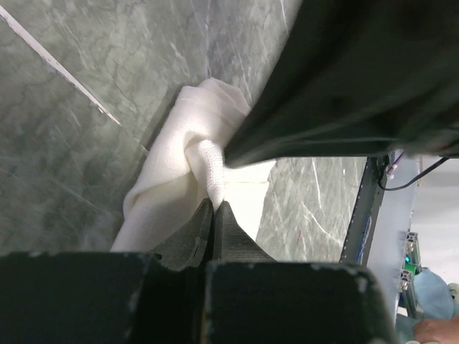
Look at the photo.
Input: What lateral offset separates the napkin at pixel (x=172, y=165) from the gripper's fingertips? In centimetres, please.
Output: left by 2.2 cm
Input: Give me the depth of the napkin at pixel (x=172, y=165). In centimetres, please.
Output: about 13.8 cm
